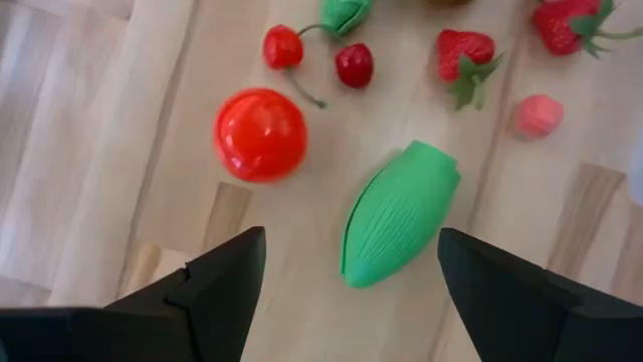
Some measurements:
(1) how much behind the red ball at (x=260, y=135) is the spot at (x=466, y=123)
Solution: 1.4 in.
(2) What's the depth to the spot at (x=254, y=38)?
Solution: 8.3 in.
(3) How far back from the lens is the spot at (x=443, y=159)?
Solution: 6.8 in.
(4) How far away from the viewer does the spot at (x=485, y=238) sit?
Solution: 8.3 in.
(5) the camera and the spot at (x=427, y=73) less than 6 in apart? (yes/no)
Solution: No.
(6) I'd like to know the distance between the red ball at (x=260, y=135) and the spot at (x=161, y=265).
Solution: 4.5 in.
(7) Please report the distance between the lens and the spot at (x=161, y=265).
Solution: 8.4 in.
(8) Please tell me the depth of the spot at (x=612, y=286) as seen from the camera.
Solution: 8.3 in.
